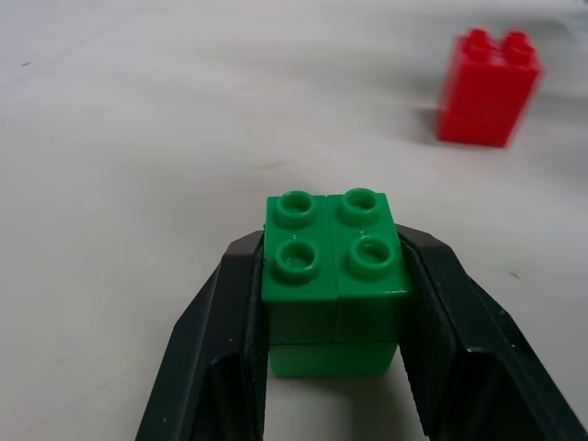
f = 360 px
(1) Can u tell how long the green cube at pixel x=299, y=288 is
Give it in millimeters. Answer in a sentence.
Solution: It's 36 millimetres long.
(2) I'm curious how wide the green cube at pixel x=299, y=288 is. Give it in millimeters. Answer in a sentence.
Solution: It measures about 15 millimetres.
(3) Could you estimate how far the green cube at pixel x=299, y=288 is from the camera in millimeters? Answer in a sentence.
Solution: It's 73 millimetres away.
